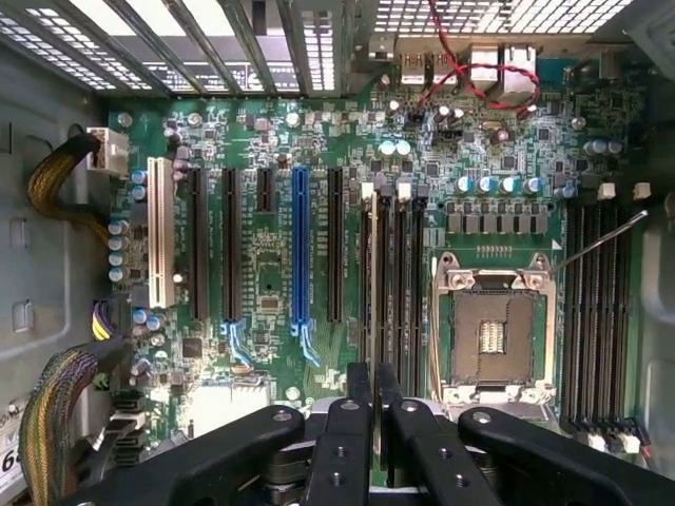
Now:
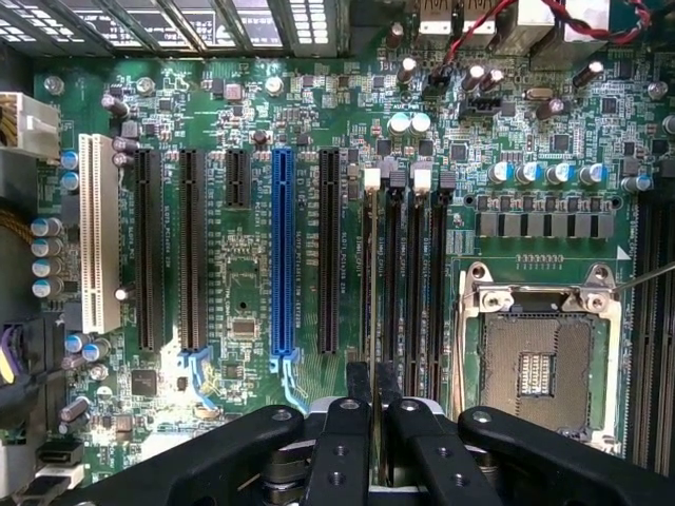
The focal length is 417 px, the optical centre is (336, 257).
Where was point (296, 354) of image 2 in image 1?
[311, 324]
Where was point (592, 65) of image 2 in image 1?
[528, 107]
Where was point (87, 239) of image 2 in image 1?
[153, 236]
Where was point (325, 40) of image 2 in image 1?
[332, 86]
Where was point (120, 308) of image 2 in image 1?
[174, 290]
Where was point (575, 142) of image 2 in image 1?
[519, 162]
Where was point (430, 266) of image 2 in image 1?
[411, 255]
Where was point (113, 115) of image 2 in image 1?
[169, 142]
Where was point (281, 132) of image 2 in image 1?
[298, 154]
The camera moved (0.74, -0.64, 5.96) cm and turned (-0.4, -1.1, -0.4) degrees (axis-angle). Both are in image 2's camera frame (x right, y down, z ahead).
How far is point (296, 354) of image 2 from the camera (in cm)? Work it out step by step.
In image 1: (311, 324)
Lens distortion: small
Without the rotation = (311, 324) rotated by (0.4, 1.1, 0.4) degrees = (319, 321)
Disparity in y = 321 - 354 = -33 px
Pixels from centre = 321 - 257 = 64 px
Depth = (focal length * move down - pixels from centre * move ahead) / disparity = (417 * (-0.64) - 64 * 5.96) / (-33) = (-266.88 - 381.44) / (-33) = -648.32 / (-33) = 19.6 cm
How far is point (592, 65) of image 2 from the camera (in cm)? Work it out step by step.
In image 1: (528, 107)
Lens distortion: small
Without the rotation = (528, 107) rotated by (0.4, 1.1, 0.4) degrees = (539, 104)
Disparity in x = 539 - 592 = -53 px
Pixels from centre = 539 - 336 = 203 px
Depth = (focal length * move right - pixels from centre * move ahead) / disparity = (417 * 0.74 - 203 * 5.96) / (-53) = (308.58 - 1209.88) / (-53) = -901.3 / (-53) = 17.0 cm
